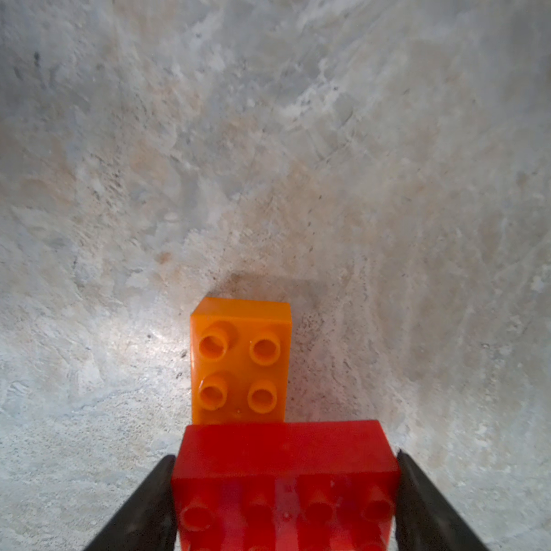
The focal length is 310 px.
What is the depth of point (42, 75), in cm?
9.6
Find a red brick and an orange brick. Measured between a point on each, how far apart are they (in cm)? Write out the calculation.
Red brick: pixel (280, 481), depth ≈ 7.5 cm
Orange brick: pixel (241, 363), depth ≈ 9.0 cm
Offset in the image plane ≈ 2.6 cm
Depth offset = 9.0 − 7.5 = 1.5 cm
Straight-line distance = √(offset in the image plane² + depth offset²) = √(2.6² + 1.5²) = 3.0 cm
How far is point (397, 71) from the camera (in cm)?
9.7
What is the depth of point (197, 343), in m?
0.09
